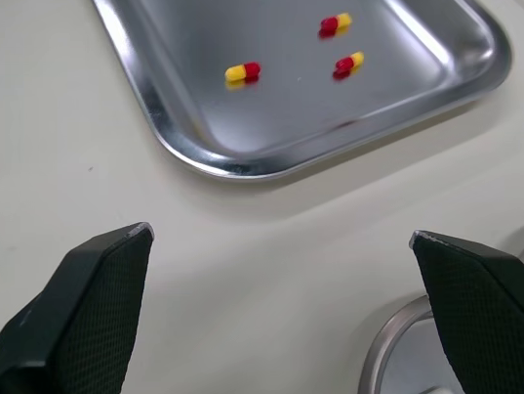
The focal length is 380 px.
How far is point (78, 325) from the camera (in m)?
0.060
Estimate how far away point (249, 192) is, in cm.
18.7
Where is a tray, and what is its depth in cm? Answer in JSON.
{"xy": [437, 53], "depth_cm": 23.7}
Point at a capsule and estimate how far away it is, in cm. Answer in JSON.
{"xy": [247, 70], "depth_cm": 21.3}
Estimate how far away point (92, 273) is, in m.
0.067
